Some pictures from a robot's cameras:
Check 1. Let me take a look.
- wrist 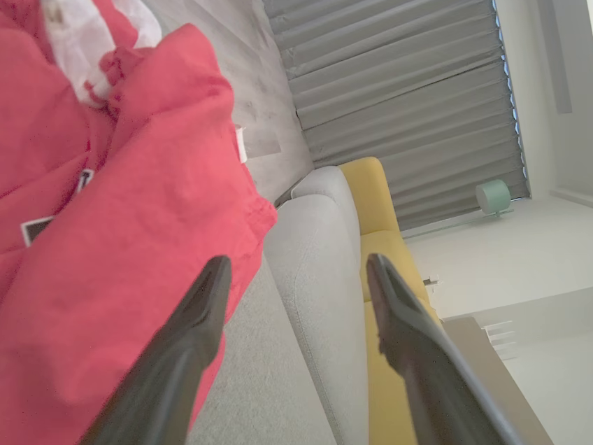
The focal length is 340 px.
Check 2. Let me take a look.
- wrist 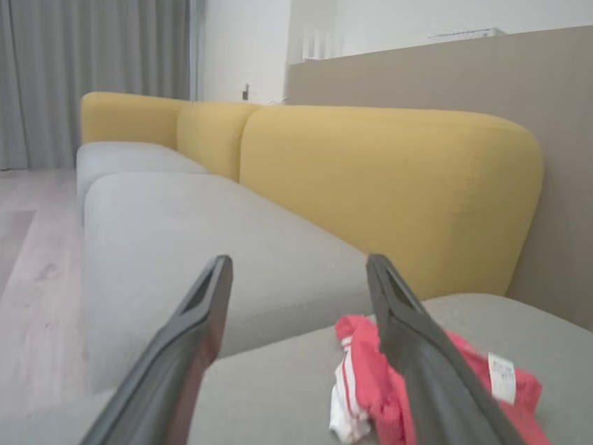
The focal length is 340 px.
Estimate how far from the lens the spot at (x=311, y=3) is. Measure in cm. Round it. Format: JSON {"answer_cm": 171}
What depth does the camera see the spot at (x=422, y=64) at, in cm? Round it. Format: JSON {"answer_cm": 107}
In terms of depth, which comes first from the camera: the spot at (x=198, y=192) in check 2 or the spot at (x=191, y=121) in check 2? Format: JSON {"answer": "spot at (x=198, y=192) in check 2"}
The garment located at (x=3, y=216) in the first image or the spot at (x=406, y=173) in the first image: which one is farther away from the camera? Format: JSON {"answer": "spot at (x=406, y=173) in the first image"}
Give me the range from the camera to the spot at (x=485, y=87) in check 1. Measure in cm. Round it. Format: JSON {"answer_cm": 326}
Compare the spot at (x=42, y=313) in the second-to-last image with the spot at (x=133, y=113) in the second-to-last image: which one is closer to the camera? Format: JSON {"answer": "spot at (x=42, y=313) in the second-to-last image"}
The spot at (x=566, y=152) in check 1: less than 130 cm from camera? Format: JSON {"answer": false}
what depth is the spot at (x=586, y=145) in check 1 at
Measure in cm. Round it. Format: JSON {"answer_cm": 276}
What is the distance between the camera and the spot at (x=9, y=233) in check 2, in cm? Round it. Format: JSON {"answer_cm": 149}
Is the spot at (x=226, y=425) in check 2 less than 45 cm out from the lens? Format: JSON {"answer": true}
